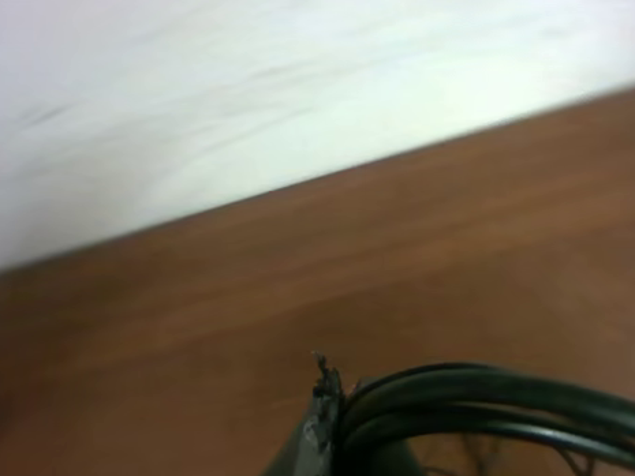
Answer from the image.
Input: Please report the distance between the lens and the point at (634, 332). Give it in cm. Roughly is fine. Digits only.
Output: 34
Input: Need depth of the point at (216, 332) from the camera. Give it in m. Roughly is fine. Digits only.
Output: 0.44
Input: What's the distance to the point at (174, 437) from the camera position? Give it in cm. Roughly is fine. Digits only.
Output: 40
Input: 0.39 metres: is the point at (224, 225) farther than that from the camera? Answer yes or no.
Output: yes
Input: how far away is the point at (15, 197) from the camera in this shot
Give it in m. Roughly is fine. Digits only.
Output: 0.46
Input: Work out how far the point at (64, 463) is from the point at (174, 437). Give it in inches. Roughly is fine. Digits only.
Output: 4
